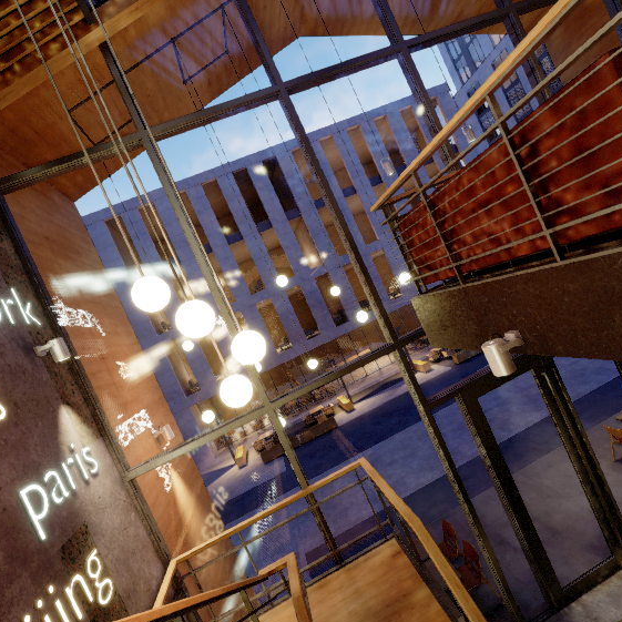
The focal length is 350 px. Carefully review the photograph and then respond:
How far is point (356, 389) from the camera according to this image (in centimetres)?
2230

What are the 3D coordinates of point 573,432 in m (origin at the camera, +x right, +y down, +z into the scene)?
(3.95, 1.84, 5.33)

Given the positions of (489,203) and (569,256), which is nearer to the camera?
(569,256)

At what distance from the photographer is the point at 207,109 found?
4.88 meters

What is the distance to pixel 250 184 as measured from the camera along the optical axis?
25004 millimetres

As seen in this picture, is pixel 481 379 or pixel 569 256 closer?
pixel 569 256

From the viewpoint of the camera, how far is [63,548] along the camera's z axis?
118 inches

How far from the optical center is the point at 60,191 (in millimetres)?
6797

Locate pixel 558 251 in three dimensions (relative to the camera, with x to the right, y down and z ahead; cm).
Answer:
(145, -35, 211)

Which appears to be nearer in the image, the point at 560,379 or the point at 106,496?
the point at 106,496

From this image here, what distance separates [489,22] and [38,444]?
27.2 ft

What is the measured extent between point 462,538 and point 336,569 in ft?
13.1

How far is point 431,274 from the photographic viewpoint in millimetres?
3671

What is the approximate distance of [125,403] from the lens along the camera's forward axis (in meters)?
5.45

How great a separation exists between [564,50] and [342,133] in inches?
621

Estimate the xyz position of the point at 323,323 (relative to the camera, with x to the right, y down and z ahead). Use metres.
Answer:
(0.76, 0.79, 22.26)

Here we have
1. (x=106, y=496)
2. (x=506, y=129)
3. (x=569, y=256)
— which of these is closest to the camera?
(x=506, y=129)

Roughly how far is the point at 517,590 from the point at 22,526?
701 centimetres

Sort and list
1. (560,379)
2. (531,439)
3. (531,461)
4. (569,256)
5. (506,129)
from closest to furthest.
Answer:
(506,129), (569,256), (560,379), (531,461), (531,439)

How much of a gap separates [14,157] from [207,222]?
53.9 ft

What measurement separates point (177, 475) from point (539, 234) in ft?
21.1

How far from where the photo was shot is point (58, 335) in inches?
173

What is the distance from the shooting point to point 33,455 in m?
3.16
